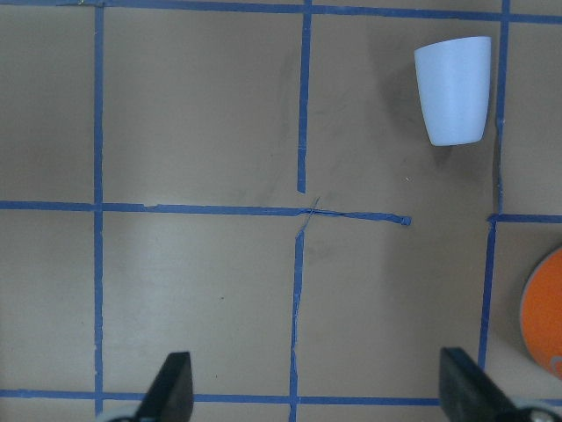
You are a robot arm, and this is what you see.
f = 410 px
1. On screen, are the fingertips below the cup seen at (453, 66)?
yes
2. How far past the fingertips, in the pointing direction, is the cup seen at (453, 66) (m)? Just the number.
0.282
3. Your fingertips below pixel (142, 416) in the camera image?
no
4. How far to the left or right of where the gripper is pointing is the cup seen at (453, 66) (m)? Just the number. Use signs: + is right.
+0.162
